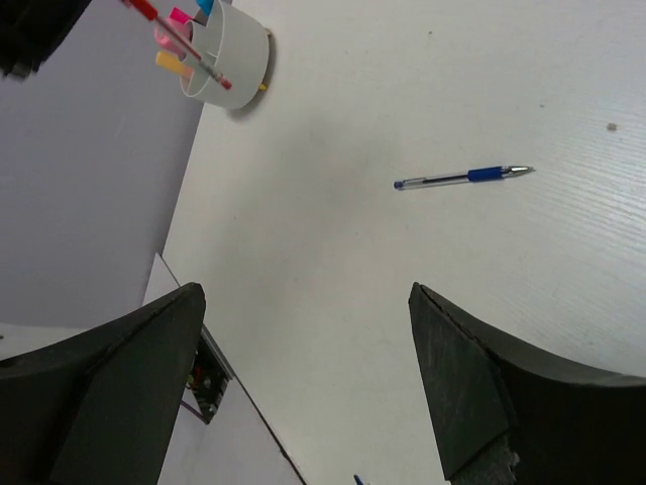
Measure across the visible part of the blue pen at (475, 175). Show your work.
Real size ≈ 13.7 cm
Edges: (394, 187), (533, 168)
Size in pixels = √((533 - 394)² + (187 - 168)²) = 140 px
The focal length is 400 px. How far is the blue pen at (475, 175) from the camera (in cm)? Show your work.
Distance from the camera = focal length × real size / size in pixels = 400 × 13.7 / 140 = 39.1 cm
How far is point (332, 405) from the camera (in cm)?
46.8
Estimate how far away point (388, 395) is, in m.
0.410
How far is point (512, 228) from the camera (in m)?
0.331
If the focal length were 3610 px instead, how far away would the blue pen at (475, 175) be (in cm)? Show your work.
Distance from the camera = focal length × real size / size in pixels = 3610 × 13.7 / 140 = 353.3 cm
